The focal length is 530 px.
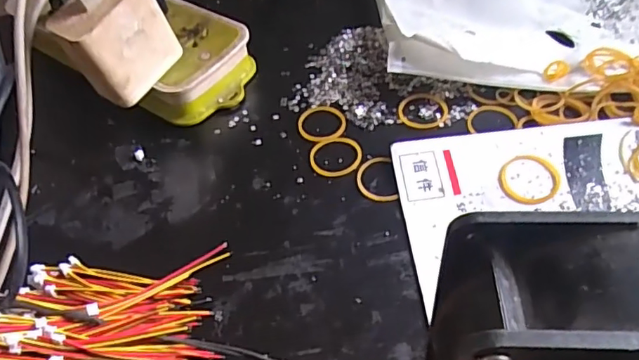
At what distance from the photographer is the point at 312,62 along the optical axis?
369 mm

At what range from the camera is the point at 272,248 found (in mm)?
280

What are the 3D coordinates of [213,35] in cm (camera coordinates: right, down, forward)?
(-6.9, -9.5, 34.6)

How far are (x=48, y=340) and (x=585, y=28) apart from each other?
36.9 centimetres

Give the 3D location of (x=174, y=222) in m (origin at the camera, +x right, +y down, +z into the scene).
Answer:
(-0.081, 0.024, 0.294)

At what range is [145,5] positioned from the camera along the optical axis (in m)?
0.289

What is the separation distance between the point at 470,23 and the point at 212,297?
244mm

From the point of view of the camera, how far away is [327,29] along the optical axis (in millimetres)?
392

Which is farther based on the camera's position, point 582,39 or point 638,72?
point 582,39

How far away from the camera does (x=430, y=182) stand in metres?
0.294

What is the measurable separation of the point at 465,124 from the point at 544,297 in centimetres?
19.9

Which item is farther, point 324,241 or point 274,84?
point 274,84

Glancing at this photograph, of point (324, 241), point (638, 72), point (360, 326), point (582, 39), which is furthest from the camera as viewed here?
point (582, 39)

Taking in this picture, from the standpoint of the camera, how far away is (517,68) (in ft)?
1.070

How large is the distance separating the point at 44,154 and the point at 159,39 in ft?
0.354

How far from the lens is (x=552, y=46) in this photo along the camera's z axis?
1.146ft

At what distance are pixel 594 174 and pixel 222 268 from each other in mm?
207

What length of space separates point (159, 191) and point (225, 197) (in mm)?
41

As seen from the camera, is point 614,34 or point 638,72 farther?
point 614,34

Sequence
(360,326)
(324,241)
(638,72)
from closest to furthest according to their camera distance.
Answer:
(360,326) < (324,241) < (638,72)

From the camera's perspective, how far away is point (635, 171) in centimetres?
29.1

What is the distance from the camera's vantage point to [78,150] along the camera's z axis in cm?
33.5

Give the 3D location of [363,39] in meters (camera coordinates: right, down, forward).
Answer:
(0.031, -0.099, 0.374)
